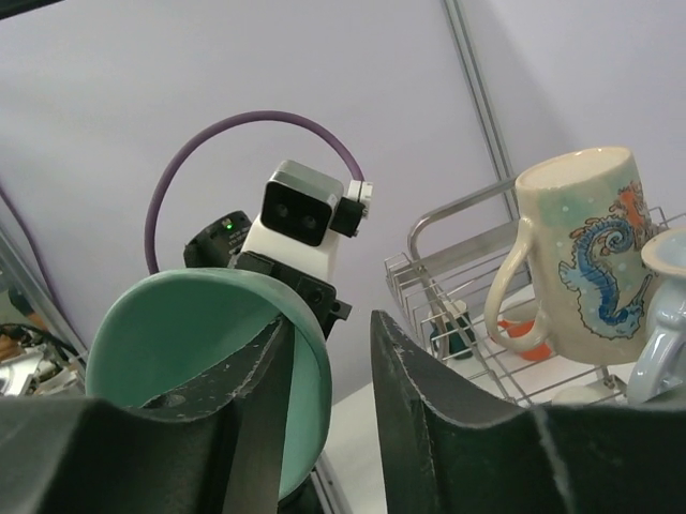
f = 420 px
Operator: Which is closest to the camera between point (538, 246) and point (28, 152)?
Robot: point (538, 246)
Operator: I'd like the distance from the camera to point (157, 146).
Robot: approximately 802 millimetres
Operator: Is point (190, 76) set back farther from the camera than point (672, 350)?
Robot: yep
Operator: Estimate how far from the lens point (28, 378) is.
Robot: approximately 744 millimetres
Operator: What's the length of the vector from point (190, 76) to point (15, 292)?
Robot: approximately 517 millimetres
